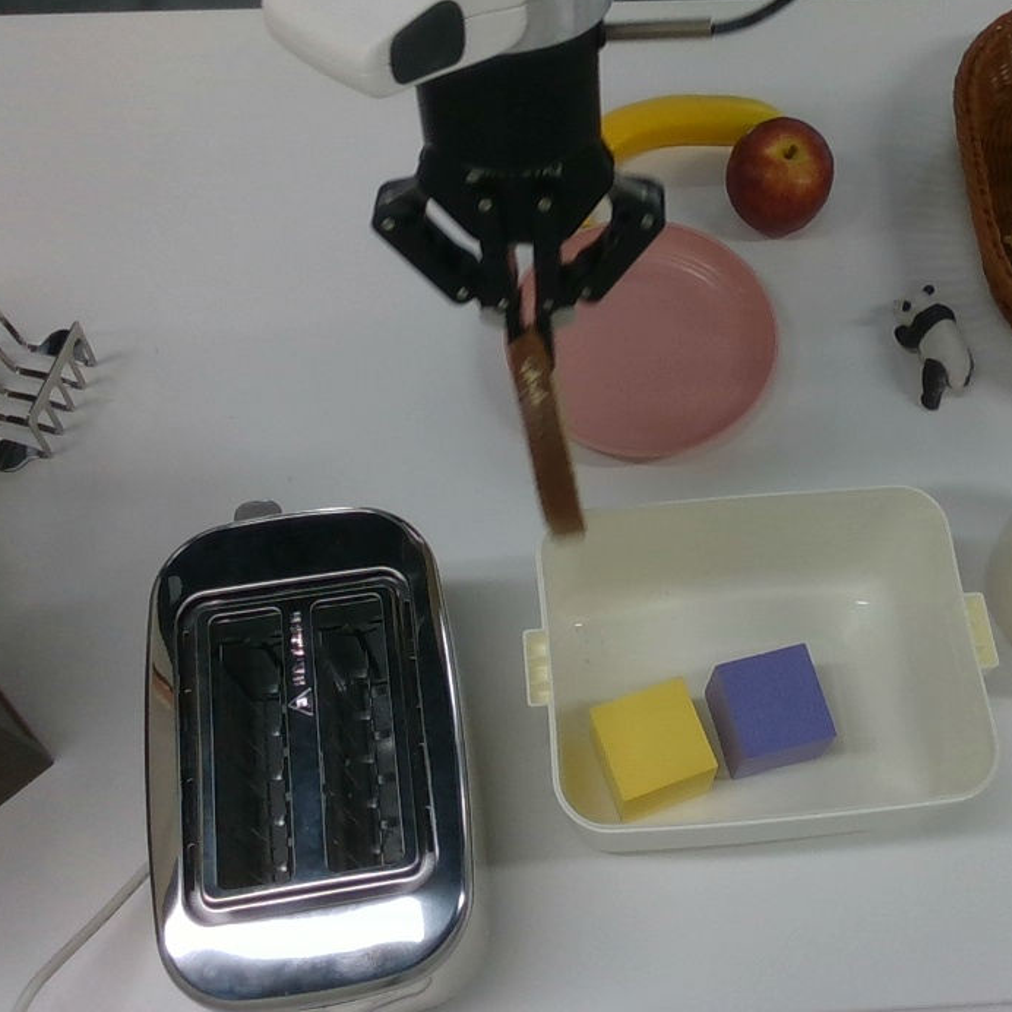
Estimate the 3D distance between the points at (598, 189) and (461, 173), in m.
0.058
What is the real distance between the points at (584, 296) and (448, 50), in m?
0.159
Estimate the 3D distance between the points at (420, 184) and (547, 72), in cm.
9.5
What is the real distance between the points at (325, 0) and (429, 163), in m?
0.107
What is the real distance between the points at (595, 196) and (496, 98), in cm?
7.6
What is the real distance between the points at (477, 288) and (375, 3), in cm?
17.4
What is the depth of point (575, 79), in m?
0.504
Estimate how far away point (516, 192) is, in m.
0.556
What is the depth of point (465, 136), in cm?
51.1
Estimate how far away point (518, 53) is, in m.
0.502
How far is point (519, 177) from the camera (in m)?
0.550
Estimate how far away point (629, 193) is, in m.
0.564
